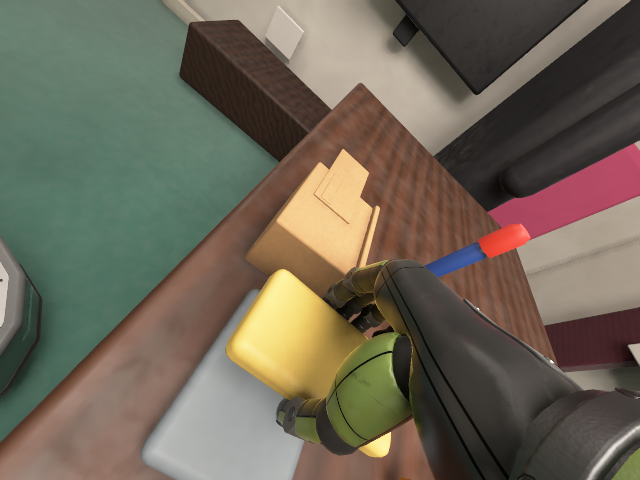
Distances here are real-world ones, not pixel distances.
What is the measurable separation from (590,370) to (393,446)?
2049 mm

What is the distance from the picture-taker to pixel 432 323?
0.279 ft

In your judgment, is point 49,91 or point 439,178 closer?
point 439,178

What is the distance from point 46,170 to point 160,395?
1089 mm

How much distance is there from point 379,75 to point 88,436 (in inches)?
75.12

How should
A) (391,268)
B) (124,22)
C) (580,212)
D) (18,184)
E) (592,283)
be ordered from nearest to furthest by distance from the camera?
(391,268), (18,184), (124,22), (580,212), (592,283)

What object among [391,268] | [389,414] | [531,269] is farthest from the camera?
[531,269]

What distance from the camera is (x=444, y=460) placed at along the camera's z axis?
6.2 cm

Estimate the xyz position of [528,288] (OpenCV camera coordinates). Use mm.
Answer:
(679, 158, 811)

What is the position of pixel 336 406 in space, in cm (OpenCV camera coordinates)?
(0.7, 6.6, 9.8)

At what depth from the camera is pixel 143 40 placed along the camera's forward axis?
1373 millimetres

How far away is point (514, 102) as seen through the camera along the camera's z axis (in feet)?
3.437

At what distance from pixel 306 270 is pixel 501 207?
182.7 cm

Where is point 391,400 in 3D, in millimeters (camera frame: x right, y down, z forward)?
(24, 55, 85)

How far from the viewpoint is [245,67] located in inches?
50.42

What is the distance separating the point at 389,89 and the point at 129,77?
4.726 feet

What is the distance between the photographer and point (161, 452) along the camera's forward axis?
6.08 inches

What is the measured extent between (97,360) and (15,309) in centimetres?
54.9

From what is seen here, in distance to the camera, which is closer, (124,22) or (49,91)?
(49,91)

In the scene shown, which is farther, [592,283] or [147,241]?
[592,283]

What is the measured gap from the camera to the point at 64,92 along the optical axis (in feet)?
3.246

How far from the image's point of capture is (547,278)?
2.019m

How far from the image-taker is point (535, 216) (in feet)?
5.186
